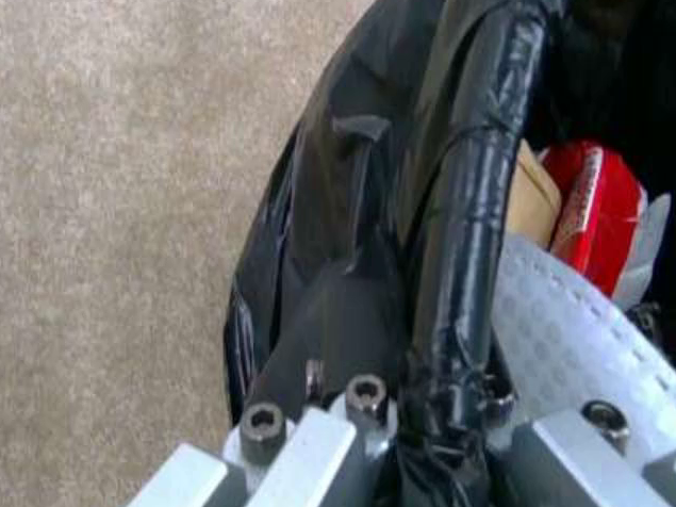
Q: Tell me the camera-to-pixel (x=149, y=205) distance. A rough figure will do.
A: It's about 47 centimeters away.
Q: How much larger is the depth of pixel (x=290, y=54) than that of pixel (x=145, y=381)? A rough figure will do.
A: It's 14 centimeters deeper.
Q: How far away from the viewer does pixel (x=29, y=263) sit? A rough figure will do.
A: I'd say 42 centimeters.
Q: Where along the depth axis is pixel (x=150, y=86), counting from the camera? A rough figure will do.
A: About 50 centimeters from the camera.
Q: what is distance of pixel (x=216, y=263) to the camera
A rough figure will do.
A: Estimated at 47 centimeters.
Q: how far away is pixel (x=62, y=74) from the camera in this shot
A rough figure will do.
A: Roughly 48 centimeters from the viewpoint.
